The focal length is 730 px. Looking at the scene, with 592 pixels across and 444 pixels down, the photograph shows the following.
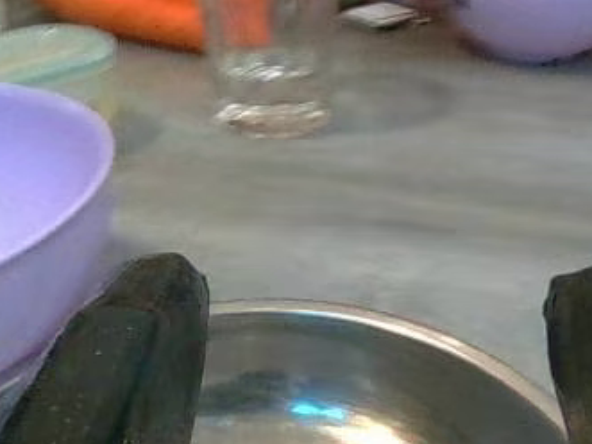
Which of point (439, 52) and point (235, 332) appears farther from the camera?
point (439, 52)

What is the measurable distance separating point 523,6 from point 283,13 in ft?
0.498

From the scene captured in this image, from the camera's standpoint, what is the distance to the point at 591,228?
0.272 meters

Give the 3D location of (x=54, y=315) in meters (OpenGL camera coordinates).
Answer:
(-0.058, -0.023, -0.180)

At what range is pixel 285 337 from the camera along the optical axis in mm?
178

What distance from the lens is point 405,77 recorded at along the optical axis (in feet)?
1.406

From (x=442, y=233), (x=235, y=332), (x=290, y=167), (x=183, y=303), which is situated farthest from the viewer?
(x=290, y=167)

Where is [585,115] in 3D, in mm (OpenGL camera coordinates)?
(150, 55, -371)

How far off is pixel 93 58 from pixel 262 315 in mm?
202

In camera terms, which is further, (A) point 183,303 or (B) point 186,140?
(B) point 186,140

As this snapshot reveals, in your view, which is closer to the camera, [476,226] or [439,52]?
[476,226]

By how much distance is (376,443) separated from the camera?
162 millimetres

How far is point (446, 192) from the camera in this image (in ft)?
0.991

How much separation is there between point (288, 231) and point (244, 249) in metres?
0.020

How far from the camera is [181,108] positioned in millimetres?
397

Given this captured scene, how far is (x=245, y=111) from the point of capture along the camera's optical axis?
363 millimetres

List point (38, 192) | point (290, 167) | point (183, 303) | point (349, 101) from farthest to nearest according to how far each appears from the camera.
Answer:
point (349, 101) → point (290, 167) → point (38, 192) → point (183, 303)

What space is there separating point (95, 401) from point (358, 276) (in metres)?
0.188

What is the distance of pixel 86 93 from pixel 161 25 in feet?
0.483

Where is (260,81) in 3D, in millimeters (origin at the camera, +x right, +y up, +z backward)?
(-17, 67, -357)

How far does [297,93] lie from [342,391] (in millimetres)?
216

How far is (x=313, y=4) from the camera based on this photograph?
0.343 meters

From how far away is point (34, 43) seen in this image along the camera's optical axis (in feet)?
1.148
